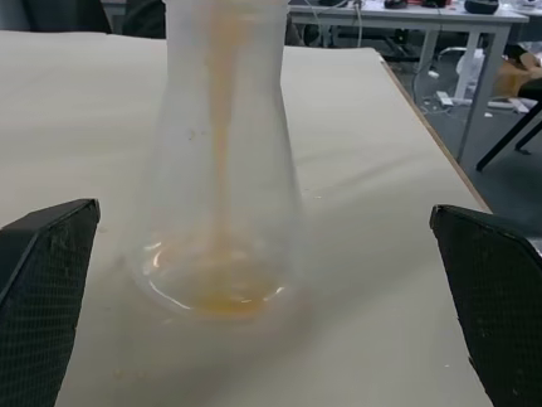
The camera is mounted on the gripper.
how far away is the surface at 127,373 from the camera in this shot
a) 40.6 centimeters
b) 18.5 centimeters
b

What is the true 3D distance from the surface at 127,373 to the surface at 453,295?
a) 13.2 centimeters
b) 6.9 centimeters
a

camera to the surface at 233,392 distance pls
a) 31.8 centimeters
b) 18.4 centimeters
b

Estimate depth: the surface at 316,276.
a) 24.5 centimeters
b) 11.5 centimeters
a

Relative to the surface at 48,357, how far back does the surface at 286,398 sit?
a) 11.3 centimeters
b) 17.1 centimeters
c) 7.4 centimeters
a

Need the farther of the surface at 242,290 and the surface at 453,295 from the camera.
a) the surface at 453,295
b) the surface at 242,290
b

